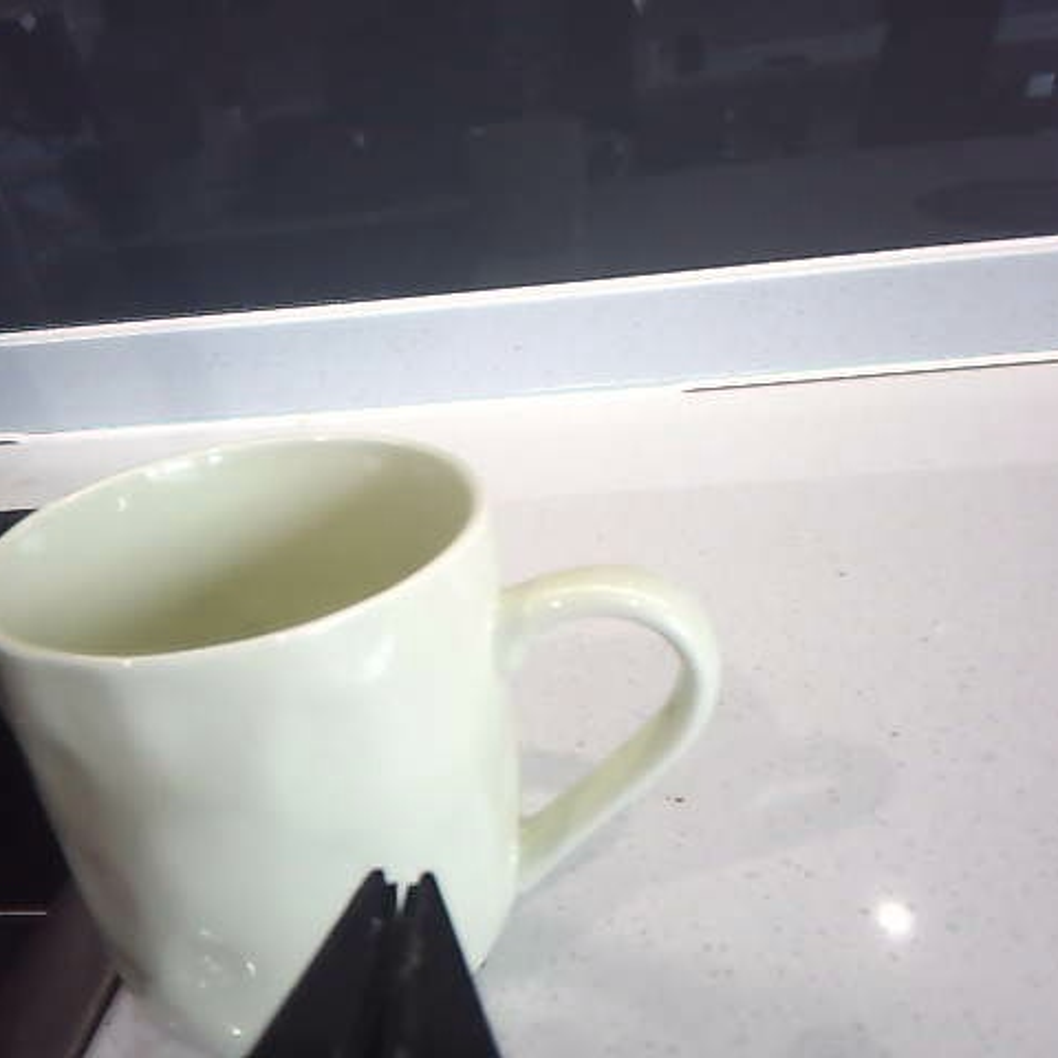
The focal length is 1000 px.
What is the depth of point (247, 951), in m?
0.16
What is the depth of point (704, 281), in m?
0.47
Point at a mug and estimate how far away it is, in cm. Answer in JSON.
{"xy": [256, 708], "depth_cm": 14.1}
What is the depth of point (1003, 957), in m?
0.18
